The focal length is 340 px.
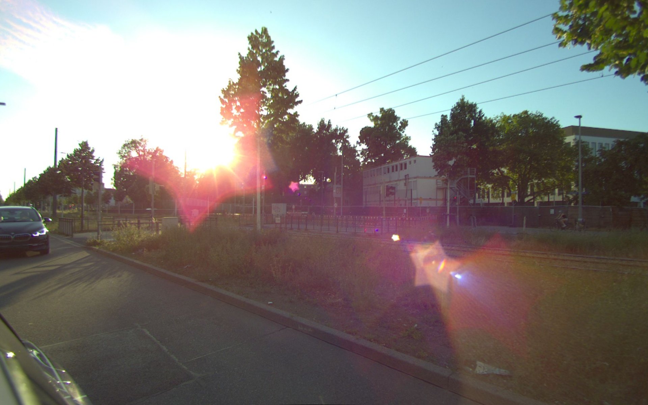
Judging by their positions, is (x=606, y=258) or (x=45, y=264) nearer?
(x=45, y=264)

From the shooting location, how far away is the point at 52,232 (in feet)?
69.3

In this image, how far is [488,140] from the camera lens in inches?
1969

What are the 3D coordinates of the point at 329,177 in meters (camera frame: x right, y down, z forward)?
(1.62, -3.57, 51.01)

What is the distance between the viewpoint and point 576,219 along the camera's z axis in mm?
30675

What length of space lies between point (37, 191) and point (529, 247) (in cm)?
5613

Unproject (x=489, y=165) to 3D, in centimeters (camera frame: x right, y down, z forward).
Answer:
(2656, -541, 5249)

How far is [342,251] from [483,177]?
5192cm

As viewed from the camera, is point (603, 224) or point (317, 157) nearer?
point (603, 224)

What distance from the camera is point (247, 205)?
77.2 m

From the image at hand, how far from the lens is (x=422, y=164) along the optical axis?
4435 centimetres

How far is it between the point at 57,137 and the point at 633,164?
54707 mm

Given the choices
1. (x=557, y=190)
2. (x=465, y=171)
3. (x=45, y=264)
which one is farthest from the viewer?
(x=557, y=190)

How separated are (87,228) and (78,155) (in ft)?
16.5

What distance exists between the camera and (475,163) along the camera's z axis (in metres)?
50.9

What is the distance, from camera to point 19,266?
8832 mm

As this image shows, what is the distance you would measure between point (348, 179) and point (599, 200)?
106ft

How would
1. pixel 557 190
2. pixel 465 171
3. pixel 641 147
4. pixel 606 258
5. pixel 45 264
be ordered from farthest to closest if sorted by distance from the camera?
pixel 557 190 > pixel 641 147 > pixel 465 171 > pixel 606 258 > pixel 45 264

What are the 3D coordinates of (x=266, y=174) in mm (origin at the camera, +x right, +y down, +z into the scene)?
(-11626, -5684, 74134)

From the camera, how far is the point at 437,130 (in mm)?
54534

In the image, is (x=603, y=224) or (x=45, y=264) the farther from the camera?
(x=603, y=224)

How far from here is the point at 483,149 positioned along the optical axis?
50630mm

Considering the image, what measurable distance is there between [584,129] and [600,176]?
5597 cm
